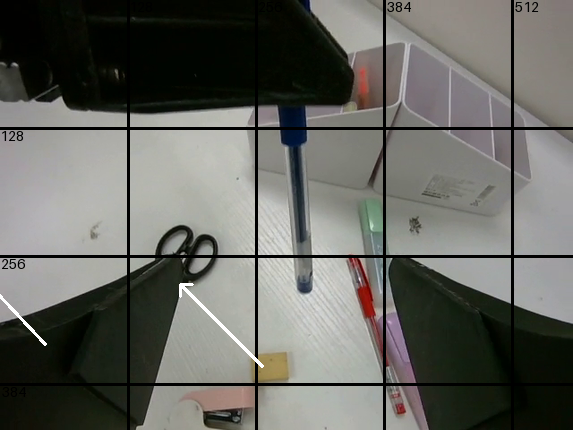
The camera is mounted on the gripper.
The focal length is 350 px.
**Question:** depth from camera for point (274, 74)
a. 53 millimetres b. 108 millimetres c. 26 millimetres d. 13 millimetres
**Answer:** b.

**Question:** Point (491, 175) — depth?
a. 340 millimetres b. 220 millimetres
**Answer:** a.

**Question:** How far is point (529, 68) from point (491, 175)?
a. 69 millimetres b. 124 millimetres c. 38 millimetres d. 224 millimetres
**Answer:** d.

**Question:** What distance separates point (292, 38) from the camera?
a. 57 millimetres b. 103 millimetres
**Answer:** b.

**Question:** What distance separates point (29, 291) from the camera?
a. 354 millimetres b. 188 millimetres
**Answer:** a.

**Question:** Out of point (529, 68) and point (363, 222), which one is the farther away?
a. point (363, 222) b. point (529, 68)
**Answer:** b.

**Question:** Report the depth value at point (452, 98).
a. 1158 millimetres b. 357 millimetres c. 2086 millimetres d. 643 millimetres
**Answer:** b.

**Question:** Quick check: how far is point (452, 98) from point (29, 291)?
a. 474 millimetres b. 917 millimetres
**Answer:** a.

